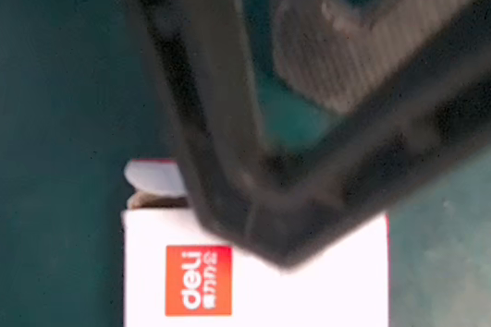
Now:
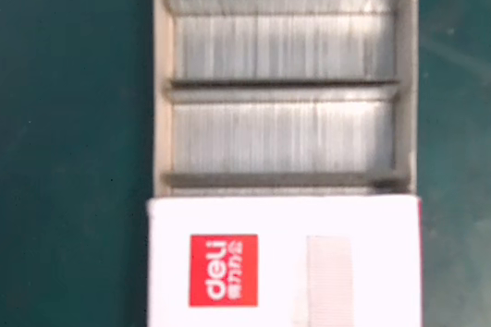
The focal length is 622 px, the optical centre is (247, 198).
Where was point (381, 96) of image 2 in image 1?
moved
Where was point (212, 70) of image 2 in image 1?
moved
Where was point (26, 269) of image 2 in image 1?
out of view
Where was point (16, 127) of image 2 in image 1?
out of view
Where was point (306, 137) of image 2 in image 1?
moved
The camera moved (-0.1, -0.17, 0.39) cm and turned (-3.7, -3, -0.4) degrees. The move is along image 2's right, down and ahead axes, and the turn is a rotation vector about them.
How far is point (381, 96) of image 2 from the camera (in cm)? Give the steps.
Match in image 1: it moved, so can't triangulate
Depth by eye ~ 9.5 cm
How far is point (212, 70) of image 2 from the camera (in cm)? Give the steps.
Match in image 1: it moved, so can't triangulate
Depth by eye ~ 9.7 cm
